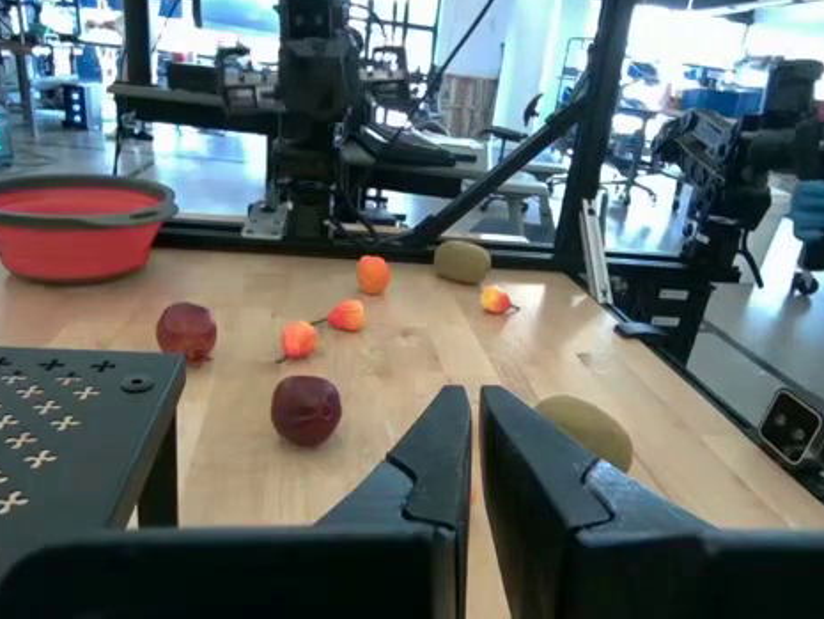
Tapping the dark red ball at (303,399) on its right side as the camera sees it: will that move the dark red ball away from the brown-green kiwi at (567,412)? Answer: yes
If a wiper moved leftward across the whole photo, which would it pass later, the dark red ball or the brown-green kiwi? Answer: the dark red ball
